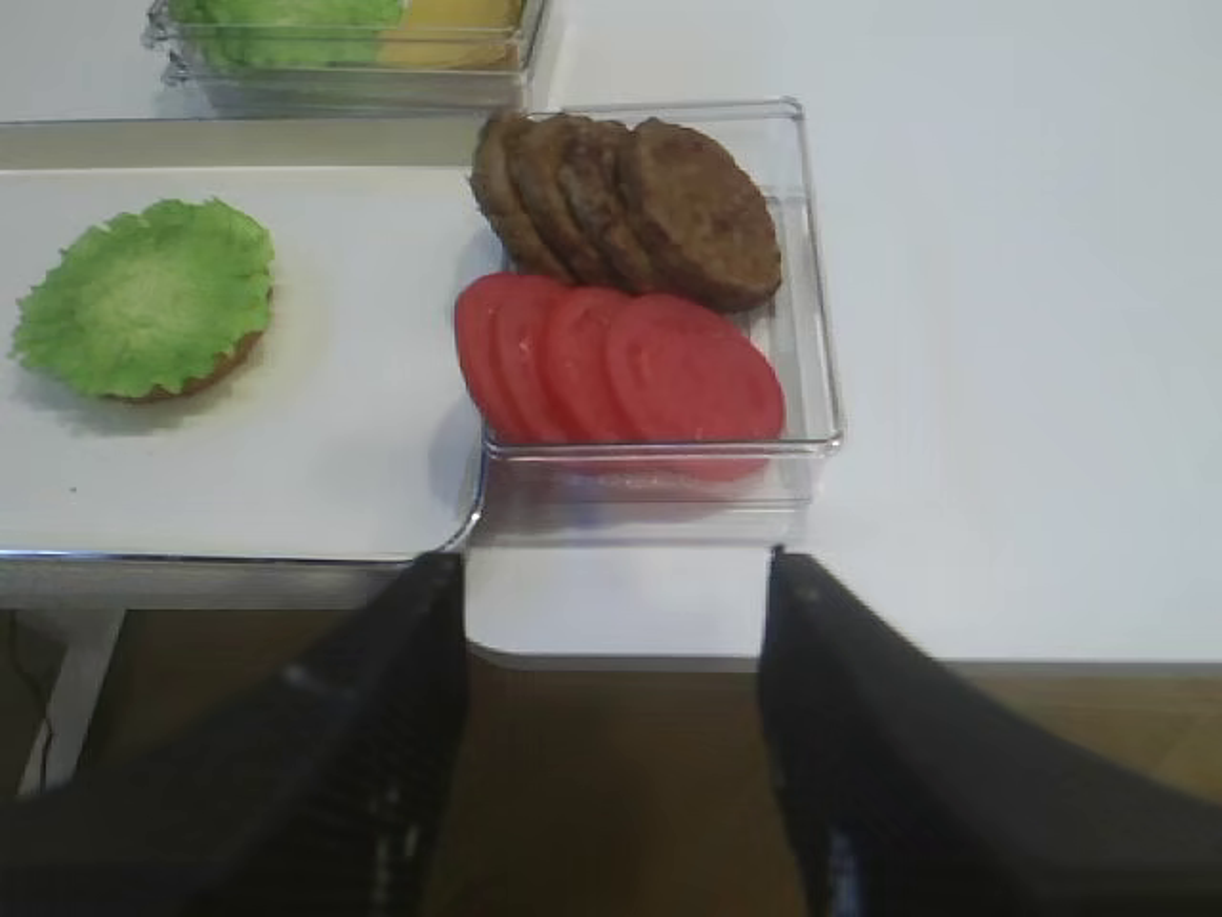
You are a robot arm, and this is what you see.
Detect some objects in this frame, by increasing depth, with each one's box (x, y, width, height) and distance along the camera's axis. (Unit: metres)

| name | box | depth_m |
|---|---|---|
| red tomato slice | [454, 273, 75, 168] | 0.351 |
| red tomato slice | [540, 287, 92, 156] | 0.356 |
| red tomato slice | [493, 275, 80, 168] | 0.358 |
| clear plastic tray | [485, 99, 361, 444] | 0.372 |
| red tomato slice | [605, 294, 180, 147] | 0.375 |
| brown burger patty | [470, 113, 105, 170] | 0.380 |
| brown burger patty | [558, 120, 103, 172] | 0.383 |
| brown burger patty | [508, 115, 111, 172] | 0.388 |
| white cutting board | [0, 166, 500, 394] | 0.405 |
| brown burger patty | [619, 118, 162, 193] | 0.405 |
| brown burger patty | [120, 331, 143, 72] | 0.418 |
| green lettuce leaf | [11, 199, 264, 198] | 0.427 |
| clear plastic tray | [145, 0, 405, 117] | 0.482 |

